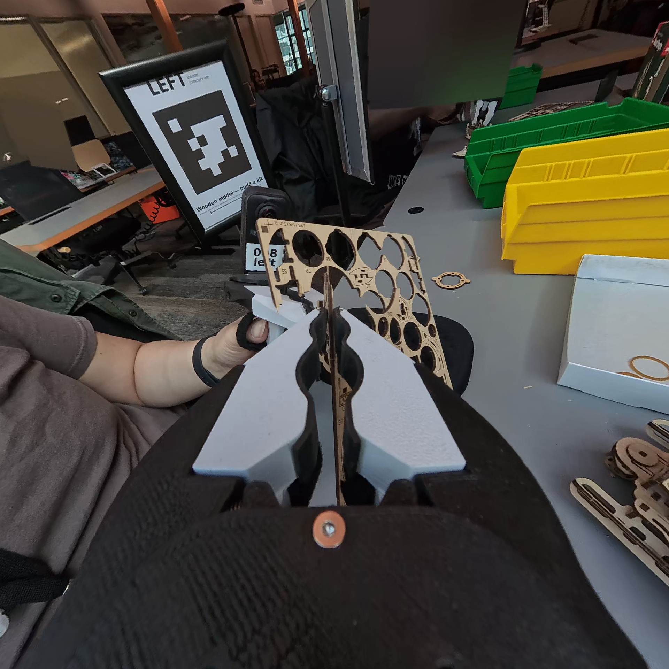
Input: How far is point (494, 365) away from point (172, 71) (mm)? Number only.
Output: 734
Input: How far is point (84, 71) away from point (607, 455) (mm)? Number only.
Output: 7430
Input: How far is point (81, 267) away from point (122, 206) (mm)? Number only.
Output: 1693
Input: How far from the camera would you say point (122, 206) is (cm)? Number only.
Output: 159.9
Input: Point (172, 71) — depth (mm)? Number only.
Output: 519
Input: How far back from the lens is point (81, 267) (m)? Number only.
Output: 2.733
